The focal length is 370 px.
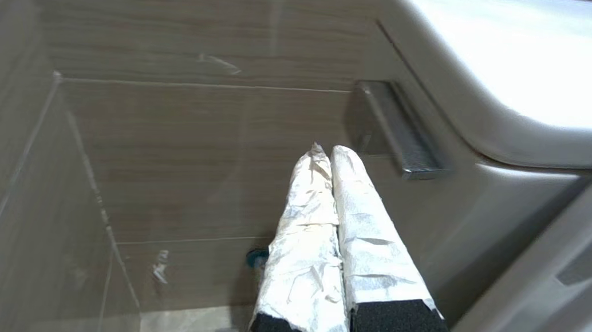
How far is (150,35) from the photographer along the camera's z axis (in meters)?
0.359

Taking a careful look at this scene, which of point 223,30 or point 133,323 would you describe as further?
point 133,323

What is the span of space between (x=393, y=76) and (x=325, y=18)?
0.165 meters

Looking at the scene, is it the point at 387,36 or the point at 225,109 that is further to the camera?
the point at 225,109

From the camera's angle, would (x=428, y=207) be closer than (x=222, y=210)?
Yes

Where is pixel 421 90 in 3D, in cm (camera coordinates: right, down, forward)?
(7.3, -4.4, 21.9)

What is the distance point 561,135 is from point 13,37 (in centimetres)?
37.2

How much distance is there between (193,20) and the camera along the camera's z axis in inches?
14.11

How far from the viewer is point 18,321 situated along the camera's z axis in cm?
28.3

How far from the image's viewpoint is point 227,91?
0.422m

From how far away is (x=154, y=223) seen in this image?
55.6 centimetres

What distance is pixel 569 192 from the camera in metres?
0.187

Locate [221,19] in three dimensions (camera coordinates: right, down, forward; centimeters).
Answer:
(-7.2, -14.1, 36.4)

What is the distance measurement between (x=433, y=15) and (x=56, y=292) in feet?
1.352

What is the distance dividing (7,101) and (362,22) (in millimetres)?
327

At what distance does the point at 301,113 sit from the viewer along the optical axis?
464mm

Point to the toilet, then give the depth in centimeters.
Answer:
[497, 55], 19.3 centimeters

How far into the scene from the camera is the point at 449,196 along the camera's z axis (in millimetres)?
202
